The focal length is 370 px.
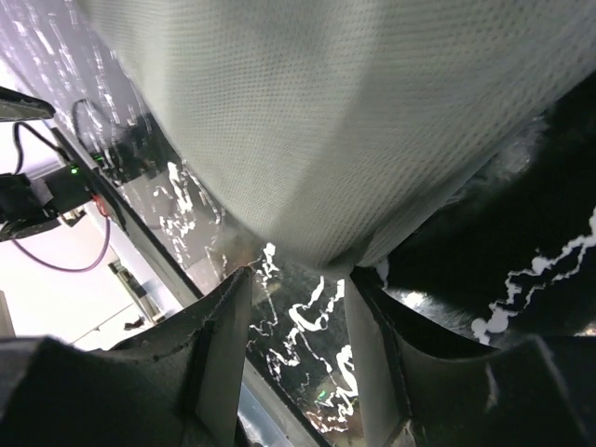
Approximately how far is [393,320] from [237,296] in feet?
0.167

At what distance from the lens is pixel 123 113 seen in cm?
27.2

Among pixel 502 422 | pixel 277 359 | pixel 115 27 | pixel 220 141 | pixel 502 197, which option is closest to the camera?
pixel 502 422

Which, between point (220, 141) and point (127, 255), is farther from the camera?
point (127, 255)

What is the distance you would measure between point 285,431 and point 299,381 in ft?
0.709

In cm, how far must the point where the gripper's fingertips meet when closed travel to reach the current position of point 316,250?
3.2

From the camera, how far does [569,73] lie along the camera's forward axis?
6.1cm

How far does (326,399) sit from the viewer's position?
0.277 meters

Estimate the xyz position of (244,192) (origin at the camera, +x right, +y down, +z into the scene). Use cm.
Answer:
(-2.0, -1.2, 12.5)

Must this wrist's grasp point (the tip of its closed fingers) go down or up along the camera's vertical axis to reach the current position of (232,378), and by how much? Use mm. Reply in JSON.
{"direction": "down", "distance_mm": 26}

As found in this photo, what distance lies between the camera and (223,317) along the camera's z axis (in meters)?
0.095

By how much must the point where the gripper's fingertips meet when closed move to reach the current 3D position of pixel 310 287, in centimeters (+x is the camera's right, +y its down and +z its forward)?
(0.6, 1.1, 3.9)

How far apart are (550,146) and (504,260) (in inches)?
1.30

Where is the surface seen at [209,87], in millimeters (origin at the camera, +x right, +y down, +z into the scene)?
(-28, -43, 111)

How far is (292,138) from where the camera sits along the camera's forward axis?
3.92 inches

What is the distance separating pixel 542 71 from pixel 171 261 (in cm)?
45.7

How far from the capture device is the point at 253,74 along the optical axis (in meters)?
0.097

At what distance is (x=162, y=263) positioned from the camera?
0.497m

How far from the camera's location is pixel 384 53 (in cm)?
7.3

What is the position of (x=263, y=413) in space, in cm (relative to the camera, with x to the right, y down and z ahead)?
(-5.9, 28.2, 54.9)

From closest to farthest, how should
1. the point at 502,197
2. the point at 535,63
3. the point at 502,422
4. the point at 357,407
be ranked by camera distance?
1. the point at 502,422
2. the point at 535,63
3. the point at 502,197
4. the point at 357,407

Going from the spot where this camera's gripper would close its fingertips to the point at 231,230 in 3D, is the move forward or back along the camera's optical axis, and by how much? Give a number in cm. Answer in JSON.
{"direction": "forward", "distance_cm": 8.2}

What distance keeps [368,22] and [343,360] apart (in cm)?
18.1

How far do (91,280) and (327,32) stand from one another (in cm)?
262.3

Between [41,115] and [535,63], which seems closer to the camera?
[535,63]

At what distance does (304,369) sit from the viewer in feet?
0.904
